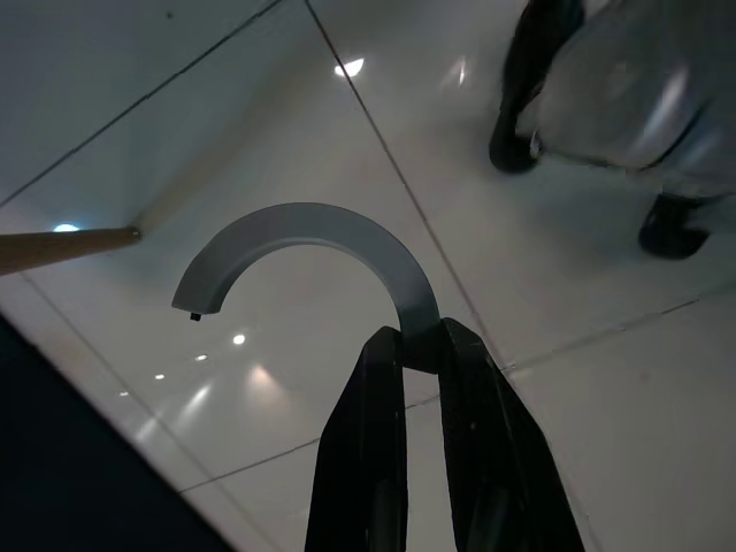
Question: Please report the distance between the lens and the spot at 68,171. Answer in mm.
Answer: 646 mm

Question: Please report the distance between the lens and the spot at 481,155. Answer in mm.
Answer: 580 mm

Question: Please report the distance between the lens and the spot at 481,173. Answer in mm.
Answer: 587 mm

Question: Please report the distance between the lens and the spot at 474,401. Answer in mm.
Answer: 78 mm

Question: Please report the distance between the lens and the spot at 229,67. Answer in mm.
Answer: 581 mm

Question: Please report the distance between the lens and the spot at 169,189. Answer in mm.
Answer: 646 mm

